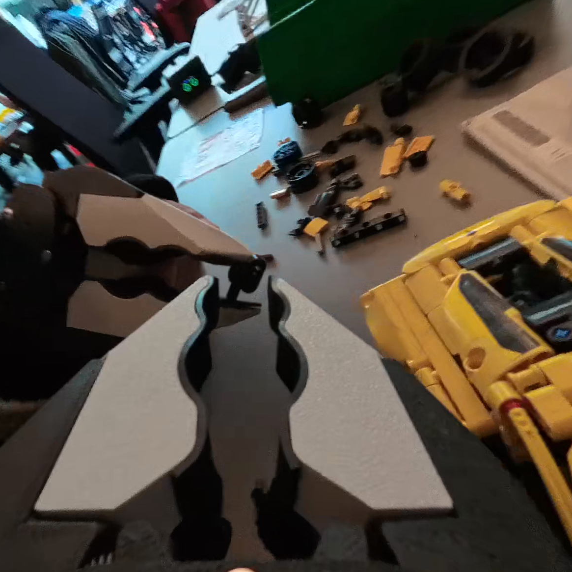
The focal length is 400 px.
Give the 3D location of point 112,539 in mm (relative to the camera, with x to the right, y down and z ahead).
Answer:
(-28, 40, 57)

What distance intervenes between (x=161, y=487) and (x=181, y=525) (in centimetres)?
17.8

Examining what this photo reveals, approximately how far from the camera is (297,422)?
0.251ft

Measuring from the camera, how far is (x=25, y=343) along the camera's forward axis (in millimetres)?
308

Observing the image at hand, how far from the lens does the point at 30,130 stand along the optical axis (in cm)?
319.6

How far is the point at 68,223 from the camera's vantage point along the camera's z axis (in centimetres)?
19.5

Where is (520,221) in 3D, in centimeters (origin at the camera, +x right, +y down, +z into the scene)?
(10.3, -2.7, 19.2)

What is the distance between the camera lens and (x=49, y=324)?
0.193m

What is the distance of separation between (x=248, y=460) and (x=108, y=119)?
50.56 inches

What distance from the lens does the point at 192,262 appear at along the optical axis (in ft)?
0.834

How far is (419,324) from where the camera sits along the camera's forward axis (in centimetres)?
17.7

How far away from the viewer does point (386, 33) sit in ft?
1.479

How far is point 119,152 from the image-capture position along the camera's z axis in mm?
1134

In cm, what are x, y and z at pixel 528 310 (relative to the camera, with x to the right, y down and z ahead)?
(8.5, 1.0, 15.0)
